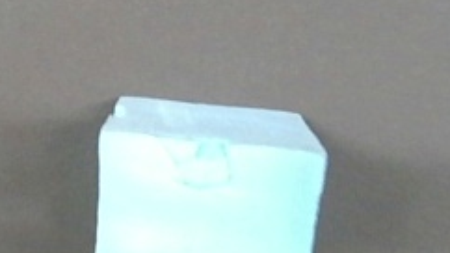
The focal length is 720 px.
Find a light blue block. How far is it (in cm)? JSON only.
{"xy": [209, 188], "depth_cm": 19.6}
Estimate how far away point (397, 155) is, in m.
0.244
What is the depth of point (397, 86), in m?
0.238
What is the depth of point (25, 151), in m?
0.248
